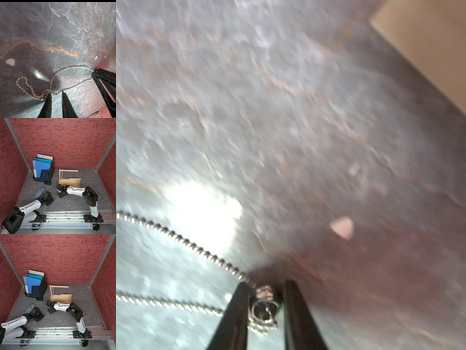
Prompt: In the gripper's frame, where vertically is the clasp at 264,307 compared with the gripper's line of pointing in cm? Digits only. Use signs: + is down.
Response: 0.5

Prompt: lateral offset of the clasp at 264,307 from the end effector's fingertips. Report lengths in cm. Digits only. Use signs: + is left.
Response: 0.1

